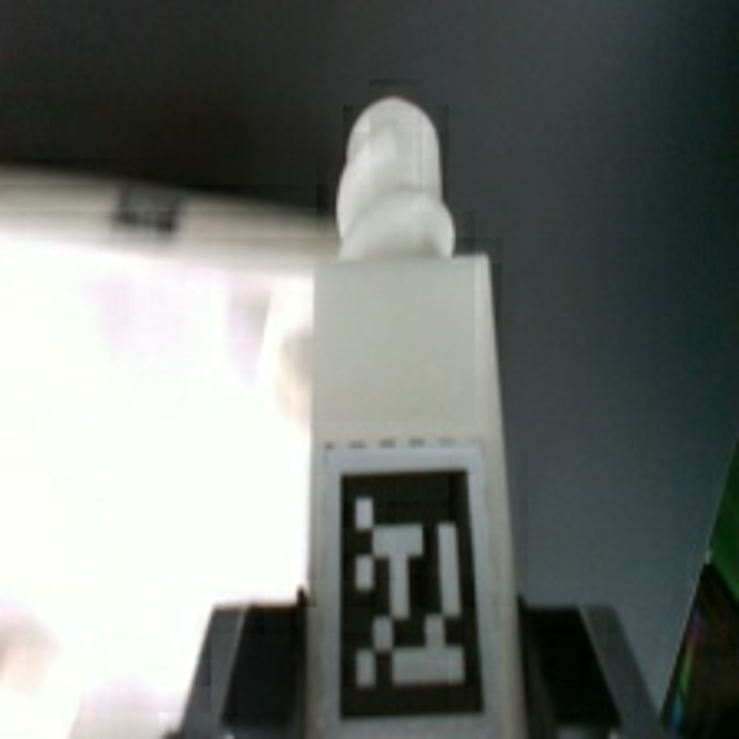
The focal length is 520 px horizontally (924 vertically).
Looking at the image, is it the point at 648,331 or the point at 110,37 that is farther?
the point at 648,331

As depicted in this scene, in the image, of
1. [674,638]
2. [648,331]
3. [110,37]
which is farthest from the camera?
[674,638]

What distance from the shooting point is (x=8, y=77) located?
0.180 meters

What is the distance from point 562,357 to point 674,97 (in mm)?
70

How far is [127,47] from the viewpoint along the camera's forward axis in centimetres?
18.2

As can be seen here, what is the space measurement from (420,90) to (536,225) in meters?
0.057

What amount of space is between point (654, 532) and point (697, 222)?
8.9 centimetres

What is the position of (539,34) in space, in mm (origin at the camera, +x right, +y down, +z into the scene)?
(61, -69, 194)

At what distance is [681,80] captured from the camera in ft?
0.656

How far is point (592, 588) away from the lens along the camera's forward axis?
0.858 ft

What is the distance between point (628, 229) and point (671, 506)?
0.089 meters

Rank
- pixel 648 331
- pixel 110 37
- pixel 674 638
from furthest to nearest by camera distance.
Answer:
pixel 674 638 → pixel 648 331 → pixel 110 37

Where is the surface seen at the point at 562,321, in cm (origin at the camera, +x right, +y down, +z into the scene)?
(8.0, -1.0, 22.2)

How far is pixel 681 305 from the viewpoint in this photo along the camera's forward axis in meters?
0.224

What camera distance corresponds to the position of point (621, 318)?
8.81 inches

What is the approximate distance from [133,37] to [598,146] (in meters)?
0.173

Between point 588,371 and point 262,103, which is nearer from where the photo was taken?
point 262,103

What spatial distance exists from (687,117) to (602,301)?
0.165ft

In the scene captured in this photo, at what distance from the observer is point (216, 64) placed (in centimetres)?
18.6

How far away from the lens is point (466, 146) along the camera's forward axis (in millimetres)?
201

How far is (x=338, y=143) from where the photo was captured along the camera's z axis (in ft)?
0.644

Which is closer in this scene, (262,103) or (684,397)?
(262,103)

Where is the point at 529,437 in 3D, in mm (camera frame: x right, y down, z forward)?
(70, 19, 236)
